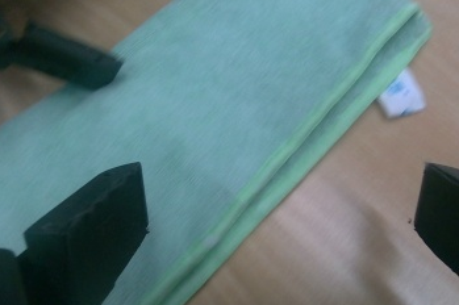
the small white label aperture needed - 23 mm
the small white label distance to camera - 141 mm
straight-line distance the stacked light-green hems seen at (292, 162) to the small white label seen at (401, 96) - 65 mm
